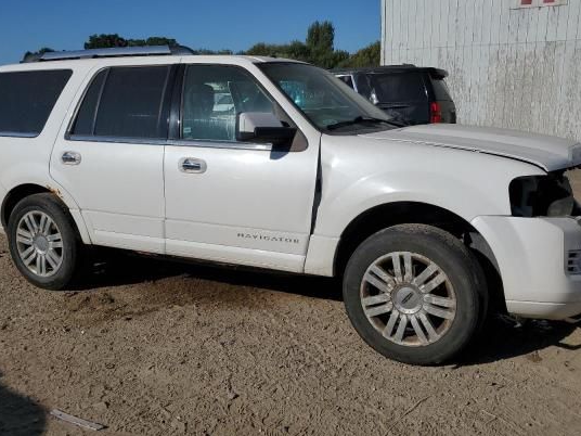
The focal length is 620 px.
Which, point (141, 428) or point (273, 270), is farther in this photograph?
point (273, 270)

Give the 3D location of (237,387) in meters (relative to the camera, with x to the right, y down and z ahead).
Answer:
(-0.30, 0.97, 3.55)

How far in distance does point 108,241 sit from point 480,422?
306cm

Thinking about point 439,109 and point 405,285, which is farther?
point 439,109

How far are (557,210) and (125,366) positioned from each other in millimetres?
2800

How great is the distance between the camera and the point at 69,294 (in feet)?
17.0

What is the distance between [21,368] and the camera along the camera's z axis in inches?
151

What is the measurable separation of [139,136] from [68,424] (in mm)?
2217

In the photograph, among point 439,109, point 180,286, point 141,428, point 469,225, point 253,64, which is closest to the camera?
point 141,428

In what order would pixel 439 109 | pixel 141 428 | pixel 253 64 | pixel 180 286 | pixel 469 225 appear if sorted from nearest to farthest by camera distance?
pixel 141 428 < pixel 469 225 < pixel 253 64 < pixel 180 286 < pixel 439 109

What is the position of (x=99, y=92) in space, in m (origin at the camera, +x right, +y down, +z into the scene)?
(-1.50, -0.98, 4.90)

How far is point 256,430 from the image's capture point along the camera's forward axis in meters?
3.11

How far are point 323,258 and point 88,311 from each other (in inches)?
78.1

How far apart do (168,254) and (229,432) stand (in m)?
1.84

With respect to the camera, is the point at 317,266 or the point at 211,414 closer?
the point at 211,414

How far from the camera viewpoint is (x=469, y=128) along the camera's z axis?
14.8 ft

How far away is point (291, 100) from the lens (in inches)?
168

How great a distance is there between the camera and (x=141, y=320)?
15.1 ft

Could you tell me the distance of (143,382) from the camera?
3.63 metres

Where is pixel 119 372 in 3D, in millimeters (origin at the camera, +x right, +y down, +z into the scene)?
(-1034, 936, 3760)

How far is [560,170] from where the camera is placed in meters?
3.69

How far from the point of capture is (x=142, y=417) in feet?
10.6

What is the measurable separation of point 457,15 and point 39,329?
13.6 m
